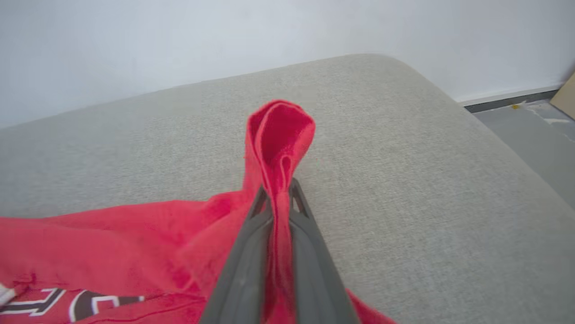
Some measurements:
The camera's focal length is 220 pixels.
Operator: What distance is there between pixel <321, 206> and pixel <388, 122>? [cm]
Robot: ~13.4 cm
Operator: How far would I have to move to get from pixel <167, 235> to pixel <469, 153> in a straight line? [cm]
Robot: ~28.4 cm
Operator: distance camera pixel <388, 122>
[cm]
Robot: ~24.1 cm
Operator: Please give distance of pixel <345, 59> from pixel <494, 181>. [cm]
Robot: ~28.3 cm
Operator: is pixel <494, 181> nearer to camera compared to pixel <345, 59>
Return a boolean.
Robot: True
